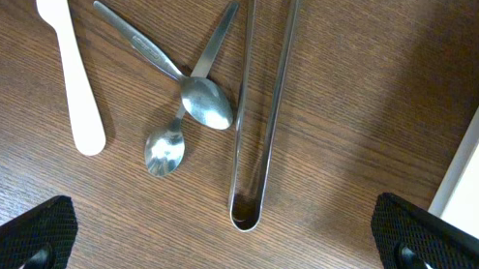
Prompt: Swiping the long metal handle at (142, 44) toward the gripper: right or left, from the camera's view?
[A] left
[B] right
Response: B

Prompt: Suppose the slim metal utensil handle at (246, 224) is to be moved into the long metal handle at (142, 44)'s column of the photo. Is the needed shift toward the right?
[A] yes
[B] no
Response: B

